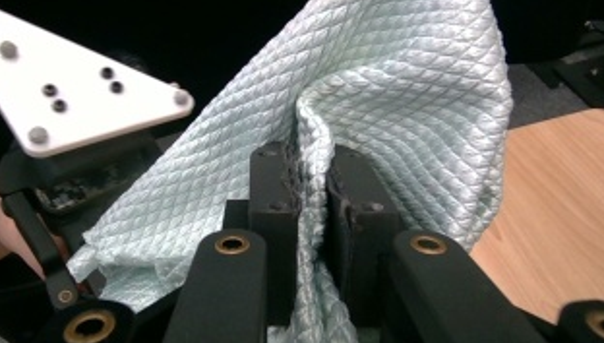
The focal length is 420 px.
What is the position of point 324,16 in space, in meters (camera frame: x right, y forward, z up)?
(0.005, 0.092, 0.034)

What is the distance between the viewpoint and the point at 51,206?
168 mm

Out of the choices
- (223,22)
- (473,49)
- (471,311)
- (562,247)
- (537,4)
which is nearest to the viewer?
(471,311)

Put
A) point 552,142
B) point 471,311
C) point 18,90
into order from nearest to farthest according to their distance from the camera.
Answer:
point 471,311, point 18,90, point 552,142

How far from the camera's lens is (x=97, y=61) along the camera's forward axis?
14.9cm

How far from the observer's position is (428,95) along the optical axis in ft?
0.327

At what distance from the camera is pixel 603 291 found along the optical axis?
37.5 cm

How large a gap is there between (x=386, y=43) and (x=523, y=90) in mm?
1529

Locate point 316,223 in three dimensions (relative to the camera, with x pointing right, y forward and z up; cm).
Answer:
(0.3, 9.3, -1.1)

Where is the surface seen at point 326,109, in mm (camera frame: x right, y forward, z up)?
(6, 104, 15)

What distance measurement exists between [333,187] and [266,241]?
0.066 feet

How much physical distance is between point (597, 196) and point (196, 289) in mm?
479

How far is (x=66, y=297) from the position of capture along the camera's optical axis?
0.163 meters

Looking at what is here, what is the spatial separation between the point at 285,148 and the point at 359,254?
3.3 centimetres

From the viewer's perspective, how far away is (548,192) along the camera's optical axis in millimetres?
443

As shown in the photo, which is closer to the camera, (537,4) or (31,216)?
(31,216)

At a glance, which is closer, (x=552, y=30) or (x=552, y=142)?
(x=552, y=142)

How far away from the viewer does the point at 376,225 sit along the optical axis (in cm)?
7.8

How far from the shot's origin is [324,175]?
0.095 m

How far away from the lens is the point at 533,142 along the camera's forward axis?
19.13 inches

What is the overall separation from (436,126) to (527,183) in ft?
1.325

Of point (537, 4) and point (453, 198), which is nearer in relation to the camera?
point (453, 198)
